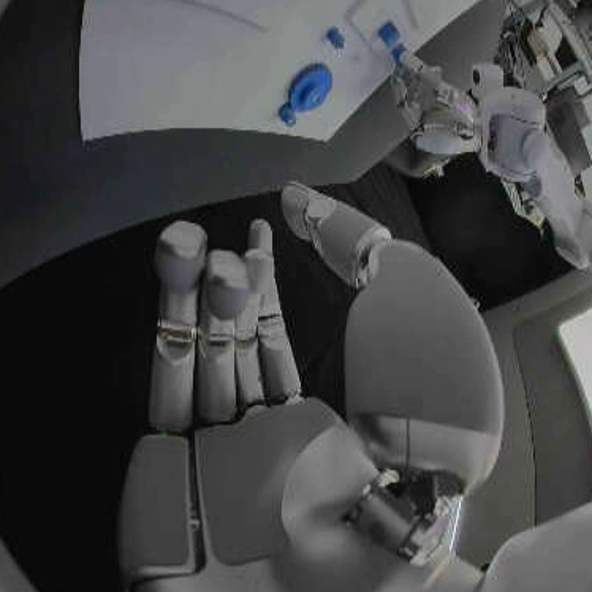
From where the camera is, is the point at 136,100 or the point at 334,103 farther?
the point at 334,103

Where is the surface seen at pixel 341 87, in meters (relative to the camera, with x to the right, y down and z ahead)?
(0.064, -0.240, 0.244)

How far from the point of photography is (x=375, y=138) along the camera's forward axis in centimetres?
49.0

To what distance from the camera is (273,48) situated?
0.146m

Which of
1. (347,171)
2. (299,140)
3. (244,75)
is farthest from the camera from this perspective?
(347,171)

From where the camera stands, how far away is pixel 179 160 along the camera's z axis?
21.9 centimetres

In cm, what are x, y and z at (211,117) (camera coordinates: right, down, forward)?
(-9.4, -15.4, 18.9)

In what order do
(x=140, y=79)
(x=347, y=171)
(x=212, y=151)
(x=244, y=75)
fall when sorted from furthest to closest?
(x=347, y=171), (x=212, y=151), (x=244, y=75), (x=140, y=79)

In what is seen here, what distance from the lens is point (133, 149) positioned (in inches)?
6.23

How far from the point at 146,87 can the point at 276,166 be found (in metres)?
0.288

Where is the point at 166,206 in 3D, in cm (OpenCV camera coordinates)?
(-20.2, -10.8, 28.4)

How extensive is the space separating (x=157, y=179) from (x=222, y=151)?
92 millimetres

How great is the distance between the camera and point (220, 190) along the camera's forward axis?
34.6 centimetres

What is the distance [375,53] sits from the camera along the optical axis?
19.1cm

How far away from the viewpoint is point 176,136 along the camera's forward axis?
0.184 meters

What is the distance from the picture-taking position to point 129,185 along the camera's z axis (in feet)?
0.637

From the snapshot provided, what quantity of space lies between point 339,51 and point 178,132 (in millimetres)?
198

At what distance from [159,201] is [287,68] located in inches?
8.89

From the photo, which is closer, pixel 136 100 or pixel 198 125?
pixel 136 100

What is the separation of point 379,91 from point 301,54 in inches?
8.22

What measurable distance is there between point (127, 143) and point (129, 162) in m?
0.025

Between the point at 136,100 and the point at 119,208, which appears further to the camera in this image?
the point at 119,208

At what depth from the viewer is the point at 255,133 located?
10.19 inches
